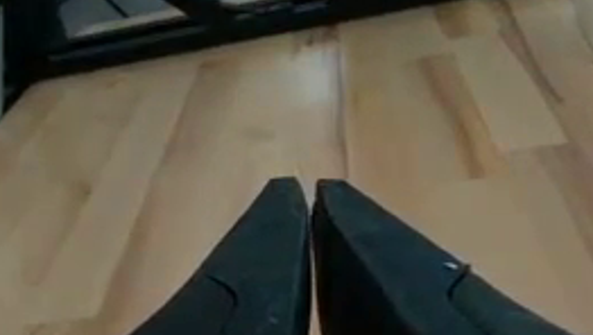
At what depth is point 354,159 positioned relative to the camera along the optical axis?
1.606ft

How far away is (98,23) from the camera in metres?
0.923

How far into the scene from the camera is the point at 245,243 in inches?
3.31

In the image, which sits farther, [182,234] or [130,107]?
[130,107]

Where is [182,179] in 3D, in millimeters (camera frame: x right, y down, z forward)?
(-81, 8, 517)

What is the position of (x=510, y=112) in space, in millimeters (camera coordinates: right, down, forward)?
(141, -38, 501)

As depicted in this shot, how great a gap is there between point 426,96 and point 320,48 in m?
0.166

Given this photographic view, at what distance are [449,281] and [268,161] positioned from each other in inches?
17.17

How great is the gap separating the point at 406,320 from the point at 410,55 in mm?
575

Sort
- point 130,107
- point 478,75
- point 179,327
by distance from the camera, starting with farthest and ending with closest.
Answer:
point 130,107
point 478,75
point 179,327

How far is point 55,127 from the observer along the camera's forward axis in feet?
2.141

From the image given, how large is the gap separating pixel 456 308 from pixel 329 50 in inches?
24.53

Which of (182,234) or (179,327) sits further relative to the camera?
(182,234)

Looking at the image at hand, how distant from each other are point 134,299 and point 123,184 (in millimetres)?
141

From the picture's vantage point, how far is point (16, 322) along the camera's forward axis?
1.341 feet

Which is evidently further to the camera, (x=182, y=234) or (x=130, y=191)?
(x=130, y=191)

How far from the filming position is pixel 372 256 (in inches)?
3.21

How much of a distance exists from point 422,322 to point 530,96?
0.476 meters

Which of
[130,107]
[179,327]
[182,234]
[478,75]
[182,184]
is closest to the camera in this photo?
[179,327]

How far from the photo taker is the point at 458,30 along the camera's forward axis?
65.1cm

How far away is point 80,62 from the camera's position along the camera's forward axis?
0.776 metres

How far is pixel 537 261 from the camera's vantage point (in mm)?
368

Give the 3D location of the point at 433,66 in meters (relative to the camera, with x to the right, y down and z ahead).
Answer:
(0.109, -0.082, 0.598)
